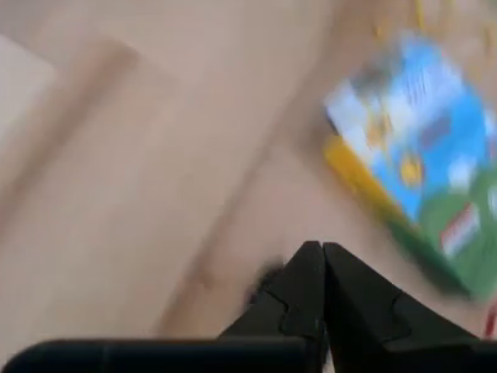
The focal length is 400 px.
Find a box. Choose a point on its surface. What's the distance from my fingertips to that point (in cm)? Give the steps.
Where the fingertips would meet: at (323, 263), depth: about 11.0 cm
Box: at (424, 153), depth: about 18.0 cm
Ahead = object depth - fingertip depth = 18.0 - 11.0 = 7.0 cm
Right of the fingertips: about 5.2 cm
Down from the fingertips: about -3.7 cm
Straight-line distance = sqrt(ahead^2 + right^2 + down^2) = sqrt(7.0^2 + 5.2^2 + (-3.7)^2) = 9.5 cm
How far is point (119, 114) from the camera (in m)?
0.177
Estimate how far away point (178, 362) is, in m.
0.035
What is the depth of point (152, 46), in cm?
18.8
